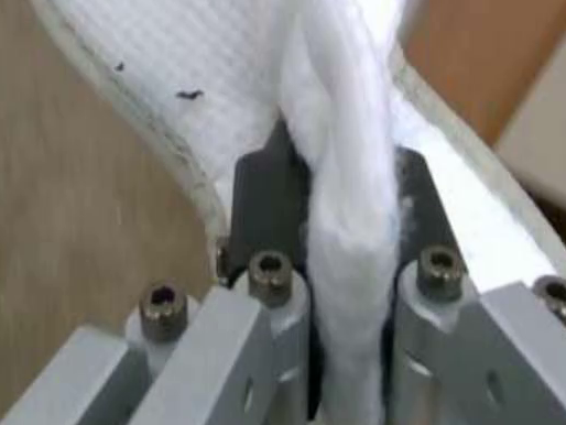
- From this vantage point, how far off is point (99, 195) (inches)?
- Approximately 24.5 inches
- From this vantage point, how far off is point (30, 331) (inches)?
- Approximately 20.9 inches
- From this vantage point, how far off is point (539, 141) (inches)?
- Approximately 15.6 inches
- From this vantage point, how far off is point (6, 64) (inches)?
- Approximately 25.8 inches
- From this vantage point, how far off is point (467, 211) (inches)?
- Approximately 5.2 inches
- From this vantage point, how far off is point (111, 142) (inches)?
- Approximately 26.0 inches
